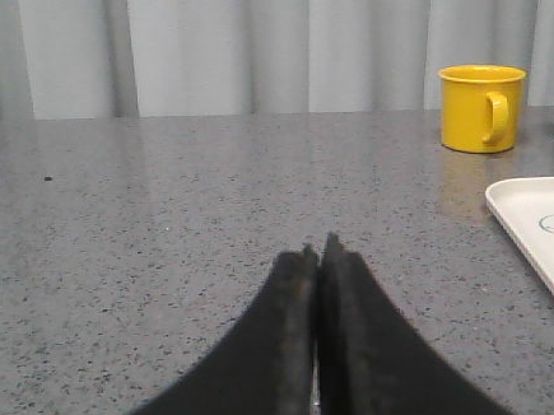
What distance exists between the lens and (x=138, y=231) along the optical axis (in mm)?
428

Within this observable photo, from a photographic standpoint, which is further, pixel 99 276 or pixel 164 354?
pixel 99 276

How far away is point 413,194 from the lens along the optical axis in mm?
460

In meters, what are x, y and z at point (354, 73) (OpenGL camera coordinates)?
(0.090, 0.155, -0.708)

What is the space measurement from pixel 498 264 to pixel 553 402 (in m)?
0.116

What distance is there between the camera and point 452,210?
42.7cm

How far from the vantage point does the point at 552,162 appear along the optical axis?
0.511 m

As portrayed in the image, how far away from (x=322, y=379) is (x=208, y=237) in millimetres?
307

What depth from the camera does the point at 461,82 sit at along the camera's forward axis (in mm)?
526

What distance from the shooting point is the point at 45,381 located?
11.16 inches

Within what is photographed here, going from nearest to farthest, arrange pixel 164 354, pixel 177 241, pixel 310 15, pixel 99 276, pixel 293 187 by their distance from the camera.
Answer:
1. pixel 164 354
2. pixel 99 276
3. pixel 177 241
4. pixel 293 187
5. pixel 310 15

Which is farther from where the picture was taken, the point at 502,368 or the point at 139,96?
the point at 139,96

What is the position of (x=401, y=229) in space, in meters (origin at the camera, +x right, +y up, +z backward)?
(0.081, -0.015, -0.404)

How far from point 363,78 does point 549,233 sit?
0.375m

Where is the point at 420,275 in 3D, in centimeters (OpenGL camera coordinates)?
(8.0, -3.8, -34.5)

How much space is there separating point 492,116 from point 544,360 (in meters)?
0.299

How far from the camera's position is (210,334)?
1.007ft

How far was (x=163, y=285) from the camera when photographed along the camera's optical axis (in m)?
0.354

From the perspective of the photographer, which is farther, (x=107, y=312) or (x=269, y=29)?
(x=269, y=29)

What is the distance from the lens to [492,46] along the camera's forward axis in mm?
702

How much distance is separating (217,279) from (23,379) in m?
0.108

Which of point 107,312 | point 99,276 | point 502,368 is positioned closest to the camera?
point 502,368

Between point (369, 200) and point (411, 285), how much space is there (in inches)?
5.03
